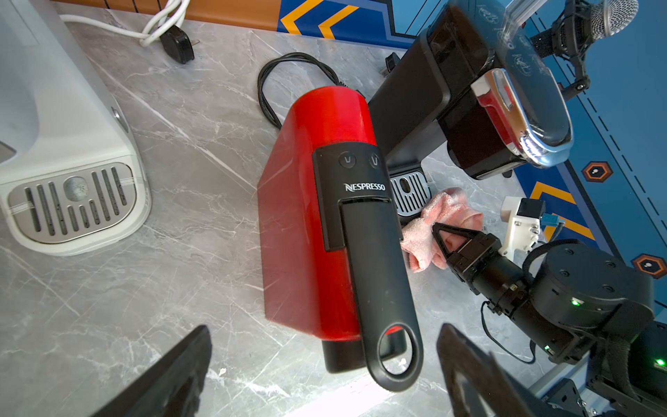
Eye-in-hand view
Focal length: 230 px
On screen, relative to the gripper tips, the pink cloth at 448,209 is higher.
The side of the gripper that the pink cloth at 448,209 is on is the right.
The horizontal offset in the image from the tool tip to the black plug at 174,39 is 22cm left.
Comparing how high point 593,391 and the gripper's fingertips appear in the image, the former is lower.
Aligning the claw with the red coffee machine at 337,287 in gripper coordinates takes 1cm right and 3cm down.
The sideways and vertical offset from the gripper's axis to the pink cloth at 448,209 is 20cm right and 9cm down.
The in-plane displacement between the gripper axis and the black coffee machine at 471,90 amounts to 15cm right and 8cm up.
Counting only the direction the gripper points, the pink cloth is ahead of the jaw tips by 28cm.
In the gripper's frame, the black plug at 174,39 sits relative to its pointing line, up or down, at 13cm up.
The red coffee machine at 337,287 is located 6cm from the end effector's fingertips.
